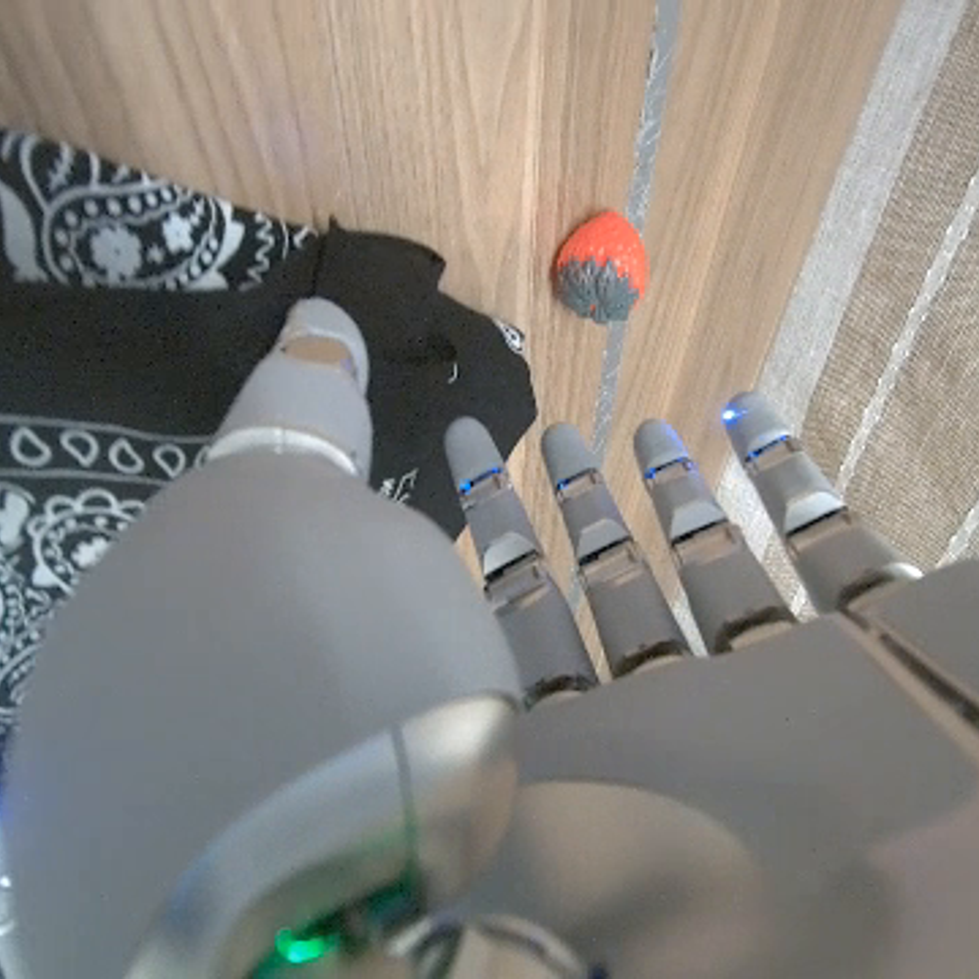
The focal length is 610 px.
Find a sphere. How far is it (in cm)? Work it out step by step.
Position in the image: (602, 265)
Endpoints: (563, 239), (644, 294)
Span in pixels = √((644 - 563)² + (294 - 239)²) = 98 px
Actual span ≈ 4.3 cm
Depth = focal length · actual span / span in pixels = 610 · 4.3 / 98 = 26.8 cm
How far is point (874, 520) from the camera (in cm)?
57.0
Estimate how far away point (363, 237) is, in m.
0.194
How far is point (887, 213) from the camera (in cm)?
45.0
